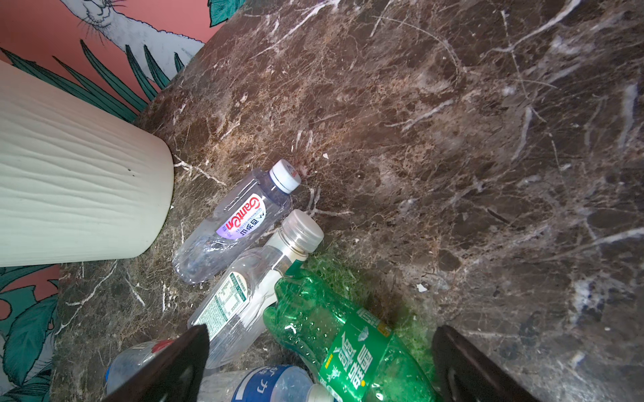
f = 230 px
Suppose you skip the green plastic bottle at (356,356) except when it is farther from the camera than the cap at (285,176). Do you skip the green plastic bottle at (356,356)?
yes

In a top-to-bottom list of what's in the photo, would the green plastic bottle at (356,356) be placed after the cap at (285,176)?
yes

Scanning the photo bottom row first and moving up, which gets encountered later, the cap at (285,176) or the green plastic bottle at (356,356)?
the cap

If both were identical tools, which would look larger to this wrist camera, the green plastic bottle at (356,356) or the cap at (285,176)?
the green plastic bottle

